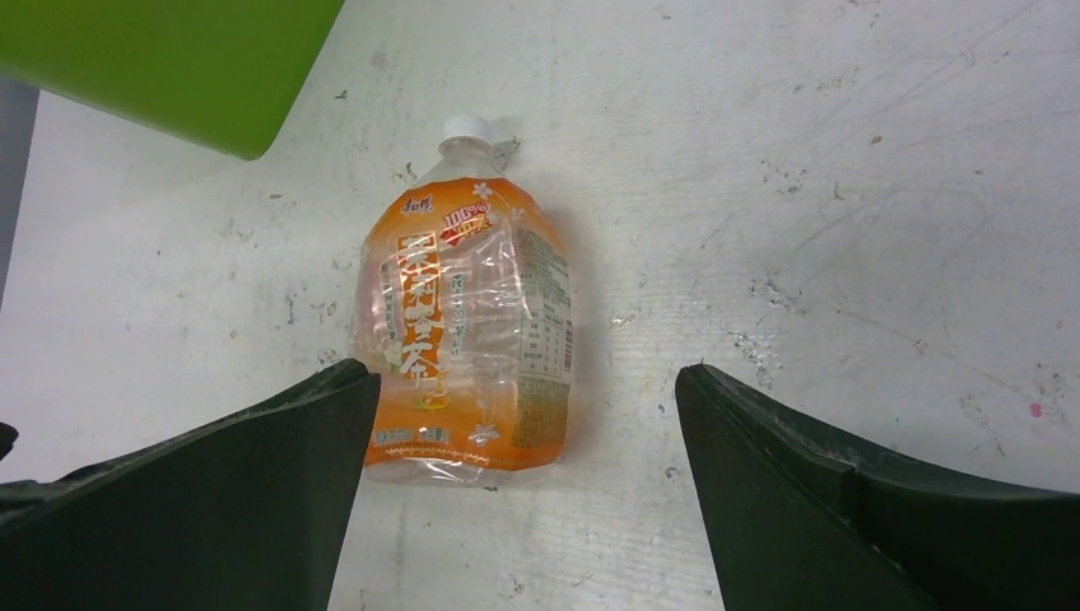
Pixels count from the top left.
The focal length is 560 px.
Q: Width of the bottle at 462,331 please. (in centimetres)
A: I'd put it at 11.0 cm.
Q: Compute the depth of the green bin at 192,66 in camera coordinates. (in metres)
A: About 0.358 m.
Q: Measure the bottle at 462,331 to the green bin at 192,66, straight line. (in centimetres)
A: Around 27.2 cm.
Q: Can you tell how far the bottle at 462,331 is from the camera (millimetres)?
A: I'd estimate 261 mm.
